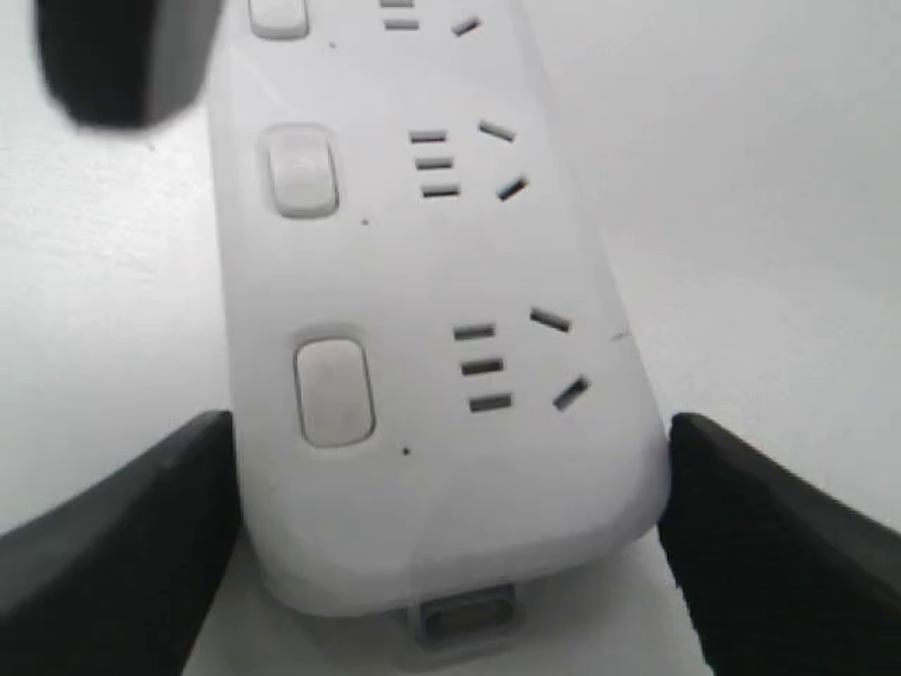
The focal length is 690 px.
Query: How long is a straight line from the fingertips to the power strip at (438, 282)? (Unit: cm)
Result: 3.6 cm
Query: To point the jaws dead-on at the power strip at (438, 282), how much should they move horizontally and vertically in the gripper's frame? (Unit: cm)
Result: left: 0.3 cm and up: 3.3 cm
